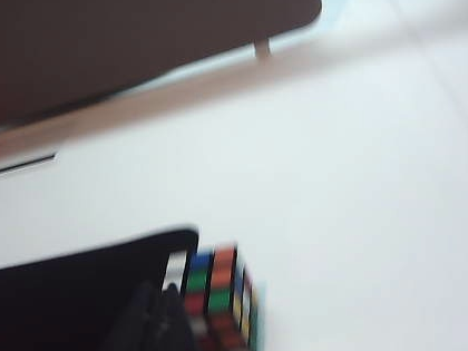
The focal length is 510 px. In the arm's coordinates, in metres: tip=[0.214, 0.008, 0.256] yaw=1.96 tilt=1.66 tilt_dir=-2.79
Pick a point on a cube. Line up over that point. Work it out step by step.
Cube: at (223, 311)
Spot straight below the gripper: below the picture
Offset right in the picture: about -0.051 m
Offset up in the picture: about 0.172 m
Picture right, in the arm's axes = (cos(yaw), sin(yaw)) = (cos(1.96), sin(1.96)) = (-0.379, 0.925)
Picture up, in the arm's axes = (-sin(yaw), cos(yaw)) = (-0.925, -0.379)
Move = offset right * picture right + offset up * picture up = -0.051 * (-0.379, 0.925) + 0.172 * (-0.925, -0.379) = (-0.140, -0.112) m
New position = tip + move = (0.214, 0.008) + (-0.140, -0.112) = (0.074, -0.104) m
Distance to move = sqrt((-0.140)^2 + (-0.112)^2) = 0.179 m
Lined up before the move (within 0.02 m)? 0.179 >= 0.02, so no
